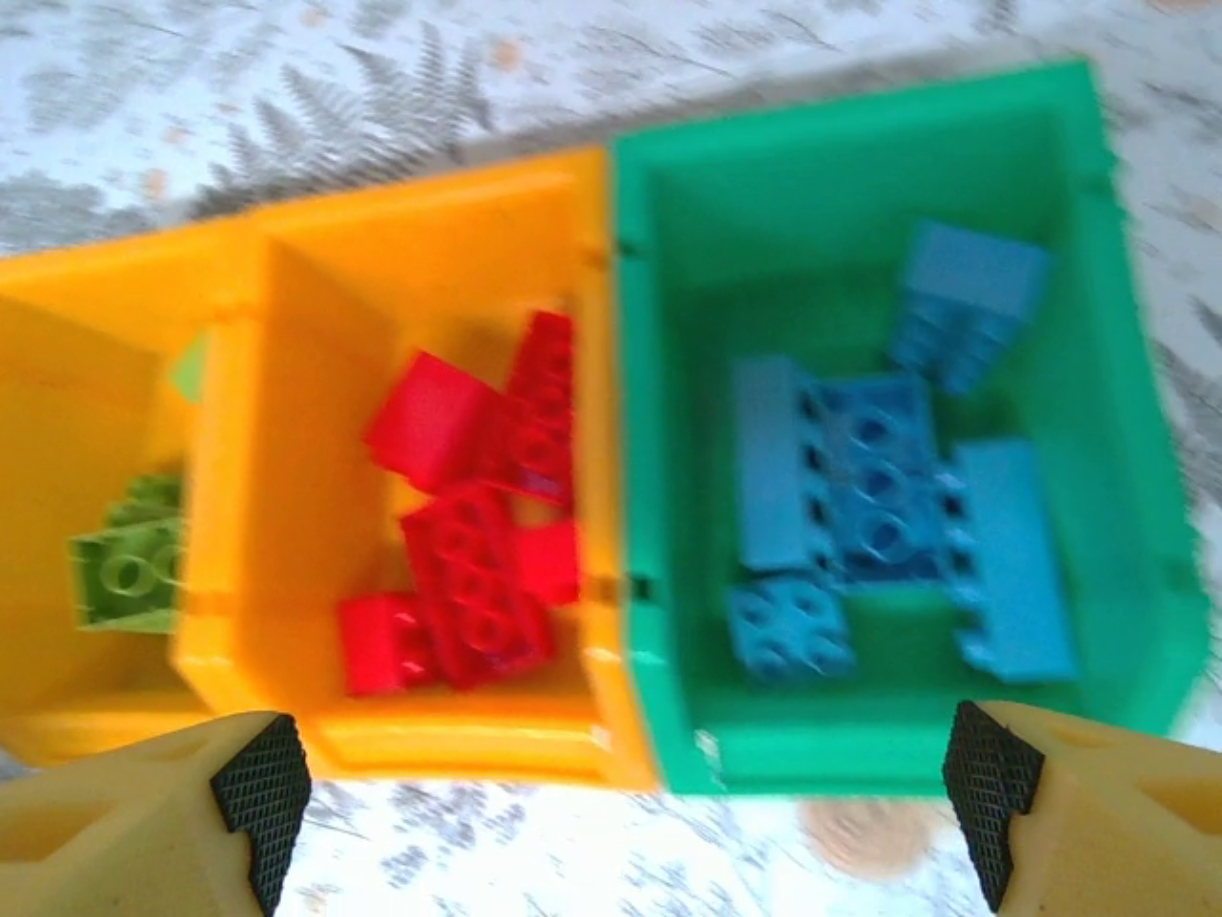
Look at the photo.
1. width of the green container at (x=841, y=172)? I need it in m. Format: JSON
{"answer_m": 0.12}
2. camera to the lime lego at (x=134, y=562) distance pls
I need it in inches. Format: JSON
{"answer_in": 10}
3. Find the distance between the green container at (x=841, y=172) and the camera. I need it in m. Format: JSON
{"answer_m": 0.21}
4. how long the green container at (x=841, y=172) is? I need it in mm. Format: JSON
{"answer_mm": 171}
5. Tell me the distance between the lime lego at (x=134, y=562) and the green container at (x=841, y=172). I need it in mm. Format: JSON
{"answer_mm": 260}
